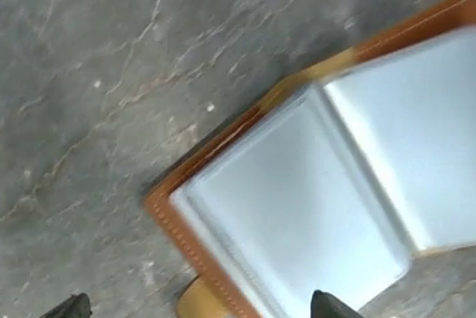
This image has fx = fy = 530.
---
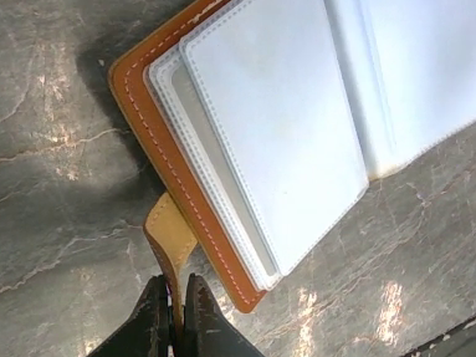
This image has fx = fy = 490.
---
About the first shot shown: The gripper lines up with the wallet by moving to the right.
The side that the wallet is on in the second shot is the right.
